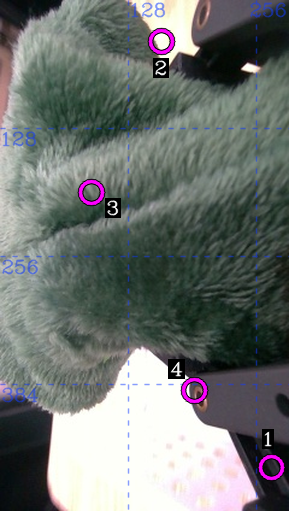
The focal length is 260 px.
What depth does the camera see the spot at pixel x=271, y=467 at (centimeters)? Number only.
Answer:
6.6
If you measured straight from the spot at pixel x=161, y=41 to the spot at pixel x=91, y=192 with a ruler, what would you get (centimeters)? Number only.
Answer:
36.7
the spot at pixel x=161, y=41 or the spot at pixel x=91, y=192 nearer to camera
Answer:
spot at pixel x=91, y=192
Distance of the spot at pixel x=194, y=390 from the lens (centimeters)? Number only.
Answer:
7.9
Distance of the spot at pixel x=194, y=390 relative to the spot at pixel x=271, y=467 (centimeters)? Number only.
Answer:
2.5
